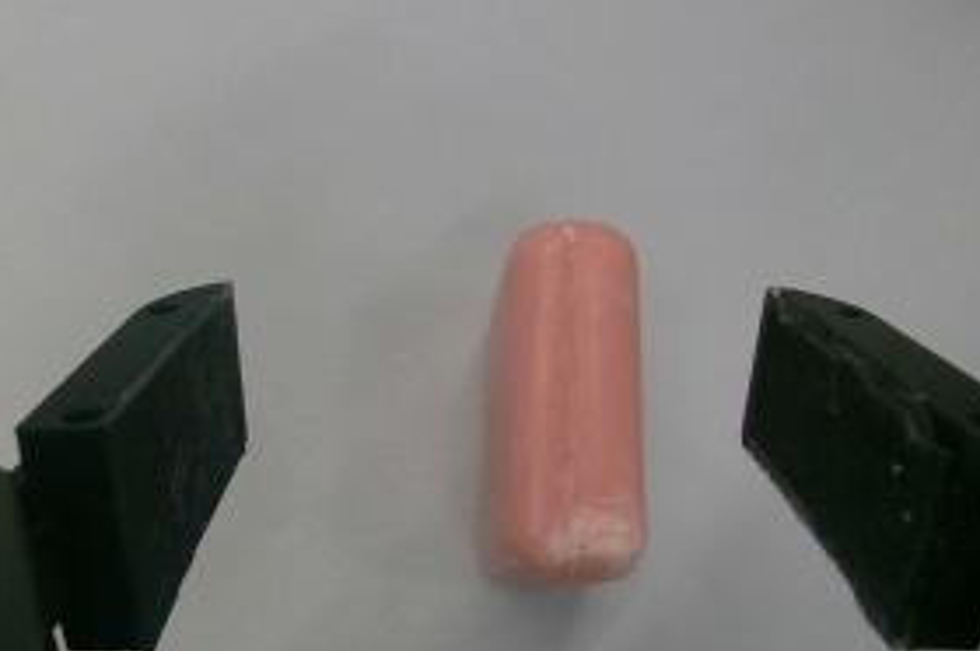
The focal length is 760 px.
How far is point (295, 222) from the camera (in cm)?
22.5
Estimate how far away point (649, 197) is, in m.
0.232
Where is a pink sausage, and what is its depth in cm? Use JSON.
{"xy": [565, 516], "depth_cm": 14.6}
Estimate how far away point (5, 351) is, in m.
0.208
